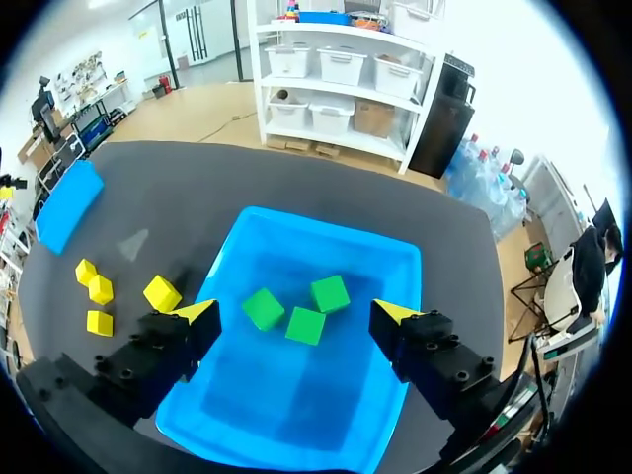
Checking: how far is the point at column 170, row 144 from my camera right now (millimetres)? 388 millimetres
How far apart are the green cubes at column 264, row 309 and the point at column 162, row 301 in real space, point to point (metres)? 0.117 metres
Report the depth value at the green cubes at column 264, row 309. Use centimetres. 17.7 centimetres
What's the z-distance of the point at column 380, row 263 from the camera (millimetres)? 190 millimetres
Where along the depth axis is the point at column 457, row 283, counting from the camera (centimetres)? 21.9 centimetres
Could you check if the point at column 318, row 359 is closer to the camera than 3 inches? No
